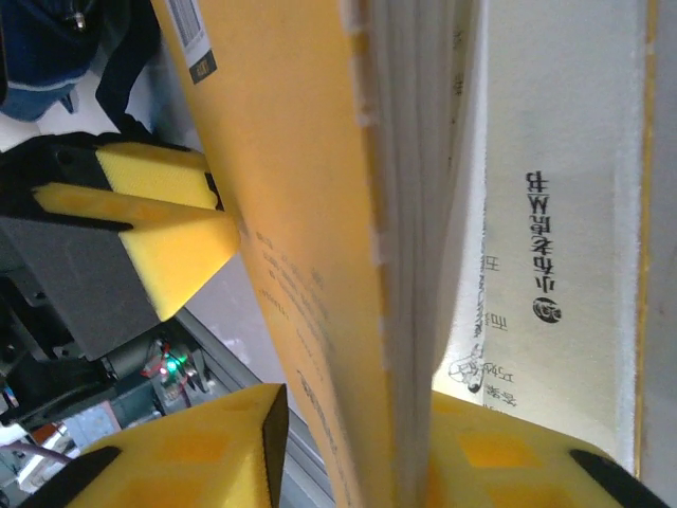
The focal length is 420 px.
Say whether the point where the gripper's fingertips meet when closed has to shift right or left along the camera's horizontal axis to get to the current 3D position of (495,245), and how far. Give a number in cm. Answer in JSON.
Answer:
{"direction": "right", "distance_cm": 3.6}

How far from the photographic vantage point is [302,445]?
280mm

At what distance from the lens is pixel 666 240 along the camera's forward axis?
71 mm

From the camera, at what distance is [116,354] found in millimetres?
408

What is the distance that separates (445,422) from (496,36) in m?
0.071

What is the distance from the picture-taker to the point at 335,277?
0.071 metres

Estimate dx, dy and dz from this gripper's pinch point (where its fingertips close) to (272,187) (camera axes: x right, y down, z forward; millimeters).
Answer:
(-16, -49, 0)

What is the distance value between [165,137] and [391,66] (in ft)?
0.673

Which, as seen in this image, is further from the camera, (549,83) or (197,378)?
(197,378)

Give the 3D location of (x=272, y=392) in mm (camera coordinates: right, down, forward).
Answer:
(-13, 28, 83)

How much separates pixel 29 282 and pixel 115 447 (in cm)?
9.8

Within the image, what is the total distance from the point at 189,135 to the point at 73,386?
300 millimetres

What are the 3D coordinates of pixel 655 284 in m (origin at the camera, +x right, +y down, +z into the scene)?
(0.058, 0.005, 0.075)

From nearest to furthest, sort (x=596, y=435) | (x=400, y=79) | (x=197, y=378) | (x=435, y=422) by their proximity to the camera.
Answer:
(x=400, y=79)
(x=435, y=422)
(x=596, y=435)
(x=197, y=378)

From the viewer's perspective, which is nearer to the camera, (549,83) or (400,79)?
(400,79)

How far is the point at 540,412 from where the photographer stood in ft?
0.357

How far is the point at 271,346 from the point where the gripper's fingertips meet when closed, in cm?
15.3

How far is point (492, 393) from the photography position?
0.392ft

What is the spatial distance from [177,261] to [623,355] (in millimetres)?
123

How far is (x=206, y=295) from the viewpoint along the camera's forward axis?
0.294 m

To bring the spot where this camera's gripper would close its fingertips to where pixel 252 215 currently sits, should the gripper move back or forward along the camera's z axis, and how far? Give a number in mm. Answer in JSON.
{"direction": "forward", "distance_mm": 29}

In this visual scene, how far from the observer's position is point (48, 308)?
0.150 m

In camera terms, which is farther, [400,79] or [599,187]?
[599,187]

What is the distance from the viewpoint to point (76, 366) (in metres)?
0.383

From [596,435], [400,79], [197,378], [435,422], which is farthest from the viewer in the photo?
[197,378]

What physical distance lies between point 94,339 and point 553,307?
0.140 m

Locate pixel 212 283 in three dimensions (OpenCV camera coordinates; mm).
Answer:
(-82, 19, 273)
